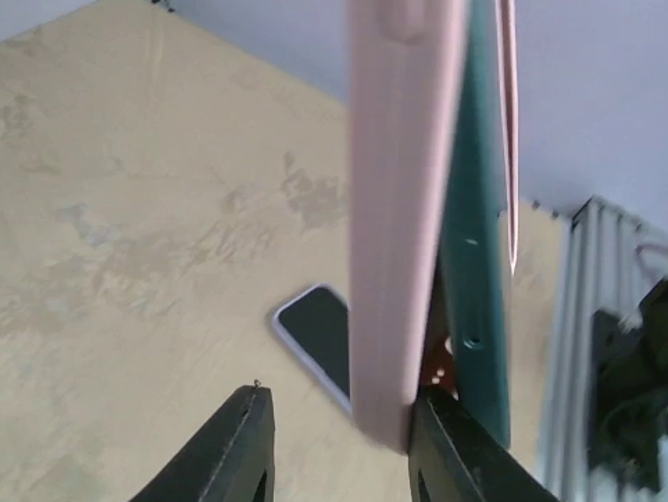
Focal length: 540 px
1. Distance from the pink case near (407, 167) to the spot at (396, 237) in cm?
1.0
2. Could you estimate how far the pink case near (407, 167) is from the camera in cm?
6.1
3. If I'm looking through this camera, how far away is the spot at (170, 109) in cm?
62.5
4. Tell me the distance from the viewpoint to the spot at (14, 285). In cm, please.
43.3
